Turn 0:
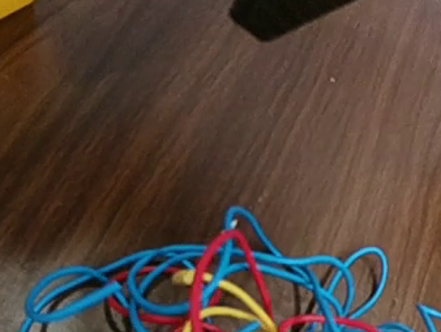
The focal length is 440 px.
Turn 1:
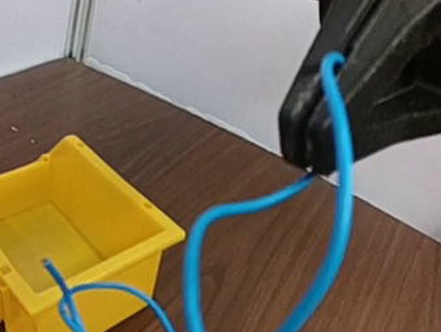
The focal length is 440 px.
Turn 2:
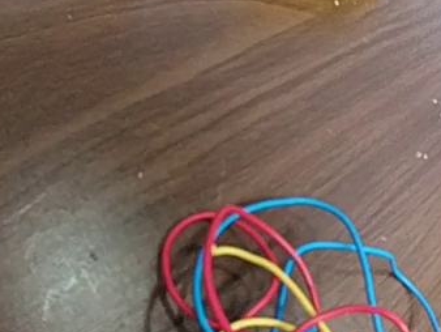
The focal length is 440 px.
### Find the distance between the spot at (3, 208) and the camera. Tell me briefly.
Somewhere near 0.105 metres.

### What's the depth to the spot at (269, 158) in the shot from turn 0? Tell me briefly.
About 0.169 metres from the camera.

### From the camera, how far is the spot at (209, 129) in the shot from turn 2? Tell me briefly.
About 0.144 metres.

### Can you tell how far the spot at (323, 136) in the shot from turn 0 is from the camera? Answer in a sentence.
I'd say 0.184 metres.

